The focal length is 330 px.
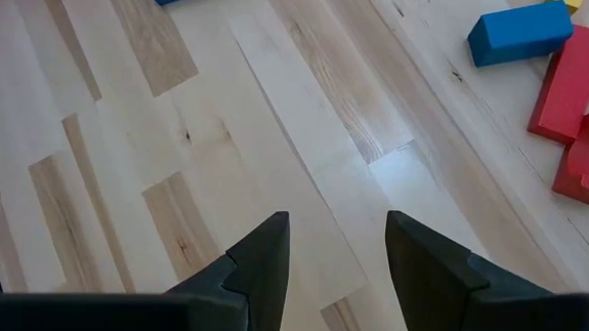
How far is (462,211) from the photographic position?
247 millimetres

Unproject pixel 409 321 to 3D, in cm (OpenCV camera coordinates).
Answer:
(3.2, 4.3, 9.0)

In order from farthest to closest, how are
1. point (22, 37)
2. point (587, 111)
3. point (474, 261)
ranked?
point (22, 37)
point (587, 111)
point (474, 261)

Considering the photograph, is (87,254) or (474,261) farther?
(87,254)

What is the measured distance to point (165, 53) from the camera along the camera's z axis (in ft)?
1.014

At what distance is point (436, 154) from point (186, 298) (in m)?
0.252

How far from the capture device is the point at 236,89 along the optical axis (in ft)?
0.959

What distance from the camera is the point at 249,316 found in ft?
0.216

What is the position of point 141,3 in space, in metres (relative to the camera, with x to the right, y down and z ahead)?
(-0.147, -0.156, 0.324)

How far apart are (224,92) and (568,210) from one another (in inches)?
11.29

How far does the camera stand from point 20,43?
0.332m

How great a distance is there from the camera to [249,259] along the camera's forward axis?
0.236 feet

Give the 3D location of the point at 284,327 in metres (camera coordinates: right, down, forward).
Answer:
(-0.008, 0.122, 0.247)

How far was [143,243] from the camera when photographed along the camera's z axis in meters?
0.275

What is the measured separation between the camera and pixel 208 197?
0.276 m

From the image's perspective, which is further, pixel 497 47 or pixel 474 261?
pixel 497 47

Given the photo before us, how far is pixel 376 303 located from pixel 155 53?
11.32 inches

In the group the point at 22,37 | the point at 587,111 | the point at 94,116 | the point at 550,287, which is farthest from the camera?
the point at 22,37

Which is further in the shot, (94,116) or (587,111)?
(94,116)

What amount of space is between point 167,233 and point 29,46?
0.237 metres

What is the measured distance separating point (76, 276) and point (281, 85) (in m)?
0.234

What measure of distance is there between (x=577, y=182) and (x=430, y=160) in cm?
9.7

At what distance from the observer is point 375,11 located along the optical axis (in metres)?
0.290
